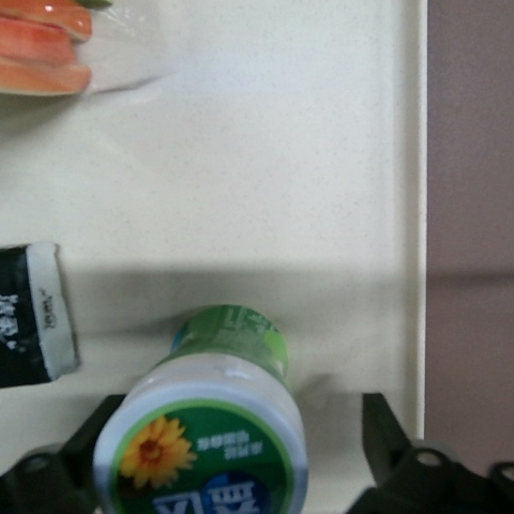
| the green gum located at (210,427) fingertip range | 0.054 meters |
